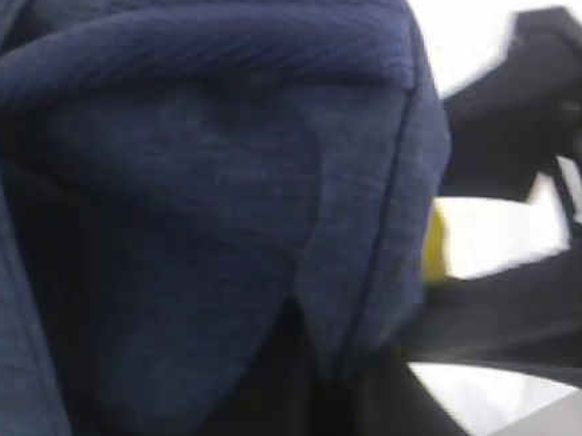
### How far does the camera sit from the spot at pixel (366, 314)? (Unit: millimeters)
95 mm

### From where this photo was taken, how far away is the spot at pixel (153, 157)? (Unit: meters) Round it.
0.10 m

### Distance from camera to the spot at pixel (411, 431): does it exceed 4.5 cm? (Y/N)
Y

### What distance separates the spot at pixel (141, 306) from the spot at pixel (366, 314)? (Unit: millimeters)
39 mm

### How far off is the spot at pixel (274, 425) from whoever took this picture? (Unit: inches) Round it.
3 in

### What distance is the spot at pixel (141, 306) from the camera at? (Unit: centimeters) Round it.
11 cm

